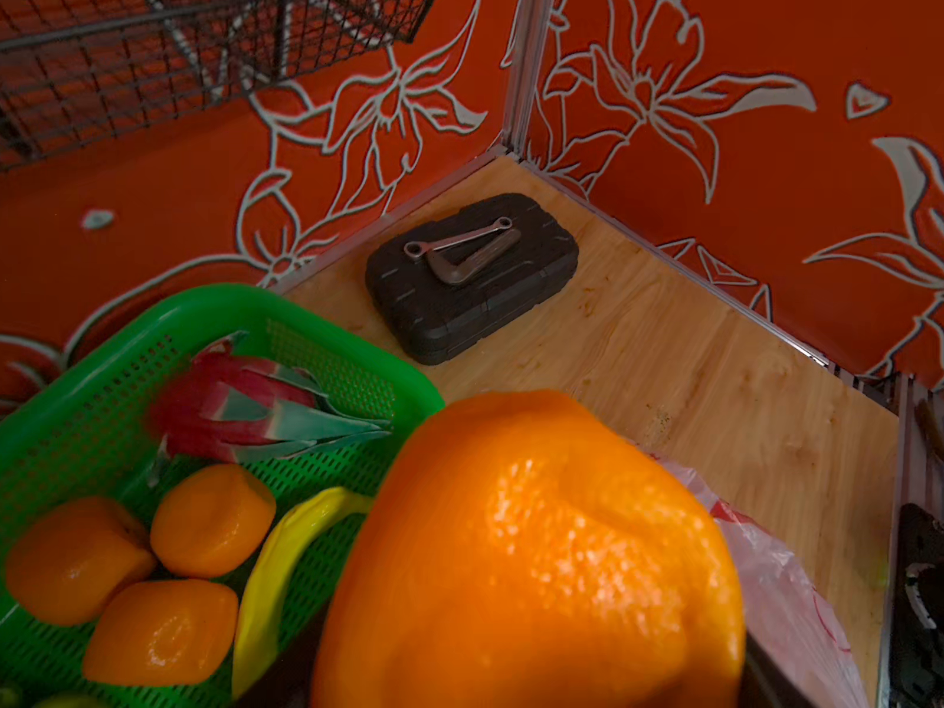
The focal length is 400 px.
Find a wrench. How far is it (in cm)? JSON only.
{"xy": [415, 249], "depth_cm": 44.3}
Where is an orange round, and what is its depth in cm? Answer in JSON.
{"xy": [537, 581], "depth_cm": 5.7}
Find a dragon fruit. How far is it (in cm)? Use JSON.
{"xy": [246, 409], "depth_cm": 30.6}
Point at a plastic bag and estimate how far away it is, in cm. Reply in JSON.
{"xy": [789, 615], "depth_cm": 27.9}
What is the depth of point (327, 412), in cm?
35.3
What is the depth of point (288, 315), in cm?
34.4
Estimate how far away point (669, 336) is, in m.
0.547
